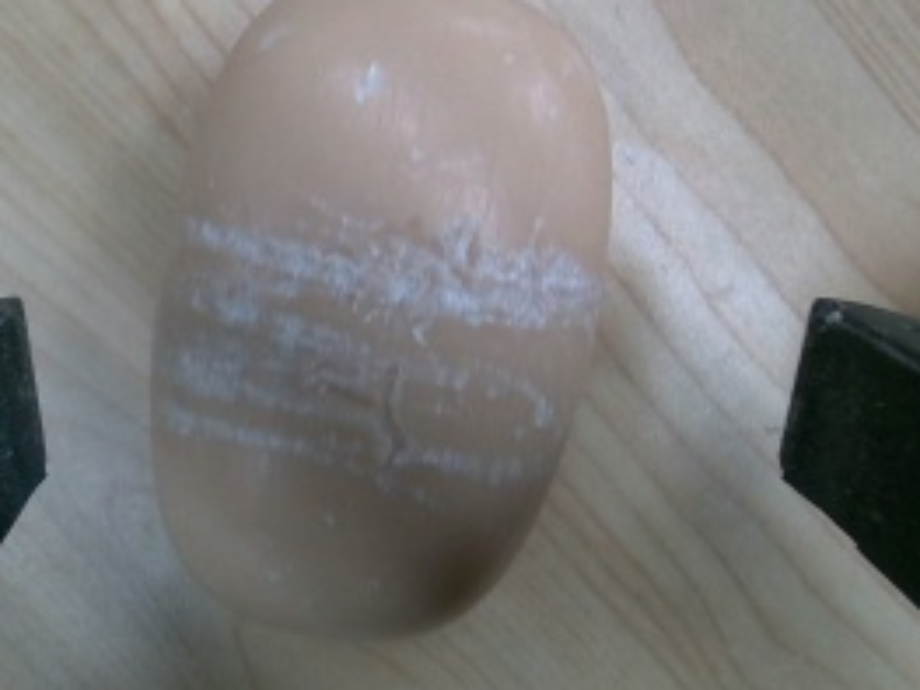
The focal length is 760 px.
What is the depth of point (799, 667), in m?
0.13
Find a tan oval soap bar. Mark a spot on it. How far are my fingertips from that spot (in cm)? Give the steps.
Where the fingertips would meet: at (429, 345), depth ≈ 11.2 cm
Tan oval soap bar: at (383, 302), depth ≈ 7.7 cm
Forward = object depth − fingertip depth = 7.7 − 11.2 = -3.5 cm
Right of the fingertips ≈ -0.7 cm
Down from the fingertips ≈ -0.6 cm
Distance = √(forward² + right² + down²) = √((-3.5)² + (-0.7)² + (-0.6)²) = 3.6 cm
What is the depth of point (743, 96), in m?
0.11
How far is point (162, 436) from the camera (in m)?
0.09
